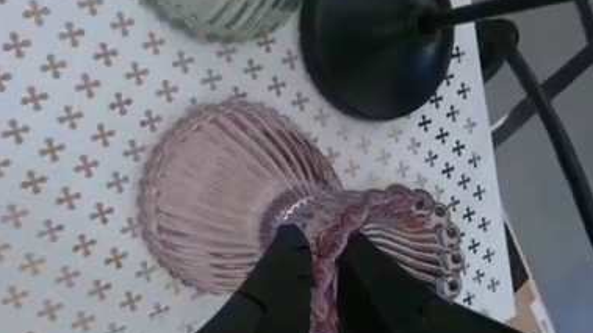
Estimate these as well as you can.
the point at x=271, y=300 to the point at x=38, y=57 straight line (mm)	118
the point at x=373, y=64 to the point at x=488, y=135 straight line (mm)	81
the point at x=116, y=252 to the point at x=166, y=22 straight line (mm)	77
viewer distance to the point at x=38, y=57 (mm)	148
